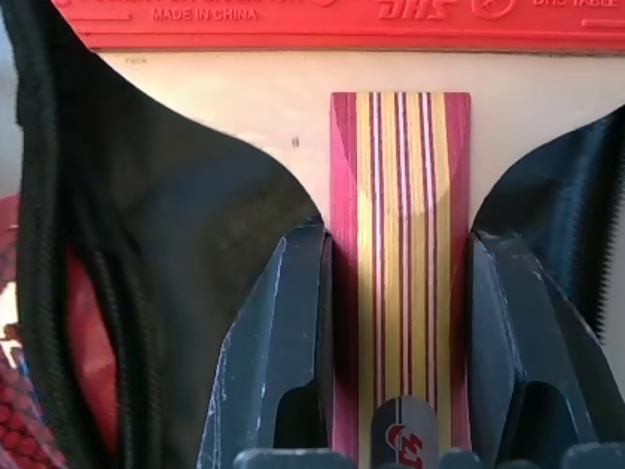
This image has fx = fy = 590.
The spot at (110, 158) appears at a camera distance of 179 mm.
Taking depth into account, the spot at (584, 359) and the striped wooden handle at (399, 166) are 45 mm apart.
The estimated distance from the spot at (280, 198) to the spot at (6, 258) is 82 mm.
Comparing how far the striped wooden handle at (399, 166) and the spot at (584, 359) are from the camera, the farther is the striped wooden handle at (399, 166).
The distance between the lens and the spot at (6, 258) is 176 mm.
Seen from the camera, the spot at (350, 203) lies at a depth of 106 mm.
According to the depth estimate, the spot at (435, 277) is 107 mm from the camera.
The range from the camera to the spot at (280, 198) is 168 mm.
